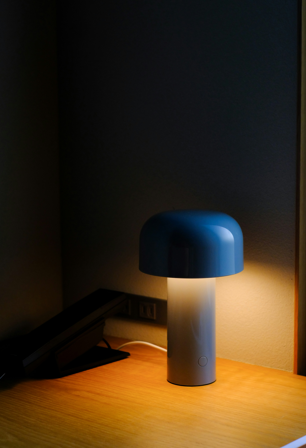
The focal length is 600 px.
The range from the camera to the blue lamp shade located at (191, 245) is 69.2 cm.
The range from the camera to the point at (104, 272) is 95.0 cm.
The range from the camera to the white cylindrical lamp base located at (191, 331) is 75.0 cm.
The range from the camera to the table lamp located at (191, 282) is 74.4 cm.
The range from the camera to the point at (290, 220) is 78.5 cm.
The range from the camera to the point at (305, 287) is 78.4 cm.
